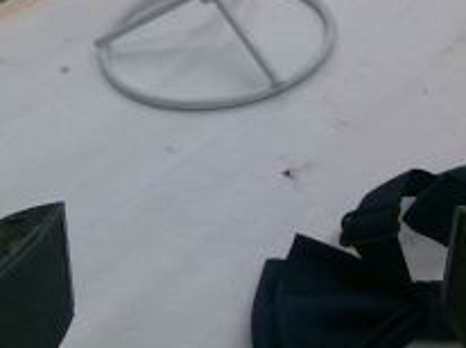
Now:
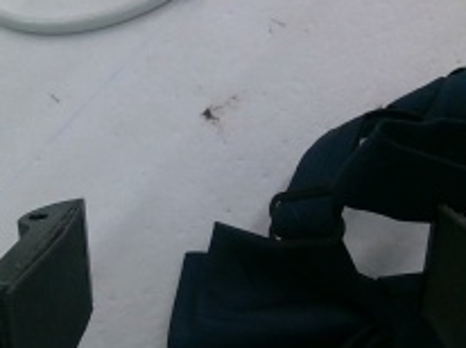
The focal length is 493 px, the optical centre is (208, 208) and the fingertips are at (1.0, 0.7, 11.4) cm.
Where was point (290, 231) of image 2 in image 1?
[357, 236]
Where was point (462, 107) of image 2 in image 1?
out of view
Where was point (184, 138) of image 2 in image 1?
[267, 187]
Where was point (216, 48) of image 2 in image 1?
[295, 132]
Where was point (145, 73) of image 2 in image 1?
[241, 142]
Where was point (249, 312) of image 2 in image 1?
[319, 294]
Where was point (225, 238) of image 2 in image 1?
[302, 244]
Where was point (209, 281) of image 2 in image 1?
[286, 275]
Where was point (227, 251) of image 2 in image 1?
[303, 253]
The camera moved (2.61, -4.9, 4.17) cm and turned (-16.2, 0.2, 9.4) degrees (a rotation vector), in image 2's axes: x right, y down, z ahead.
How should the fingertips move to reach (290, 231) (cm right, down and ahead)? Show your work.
In image 1: (357, 236)
Lens distortion: small
Without the rotation = (357, 236) rotated by (16.2, -0.2, -9.4) degrees = (351, 70)
Disparity in y = 70 − 231 = -161 px
Pixels from centre = 70 − 208 = -138 px
Depth = (focal length × move down − pixels from centre × move ahead) / disparity = (493 × (-4.9) − (-138) × 4.17) / (-161) = (-2415.7 − (-575.46)) / (-161) = -1840.24 / (-161) = 11.4 cm
Right of the camera = (x − centre x) × depth / focal length = (290 − 208) × 11.4 / 493 = 1.9 cm
Down from the camera = (y − centre y) × depth / focal length = (231 − 208) × 11.4 / 493 = 0.5 cm
From the fingertips = (right, down, depth) − fingertips = (1.9, 0.5, 11.4) − (1.0, 0.7, 11.4) = (0.9, -0.2, 0.0) cm
If I closed now, would that point be between the fingertips? yes
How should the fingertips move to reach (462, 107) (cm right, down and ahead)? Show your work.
In image 1: out of view, so can't triangulate
Depth ≈ 10.4 cm
Right of the camera = (x − centre x) × depth / focal length = (462 − 208) × 10.4 / 493 = 5.4 cm
Down from the camera = (y − centre y) × depth / focal length = (107 − 208) × 10.4 / 493 = -2.1 cm
From the fingertips = (right, down, depth) − fingertips = (5.4, -2.1, 10.4) − (1.0, 0.7, 11.4) = (4.4, -2.8, -1.0) cm
If I closed now, would that point be between the fingertips? no
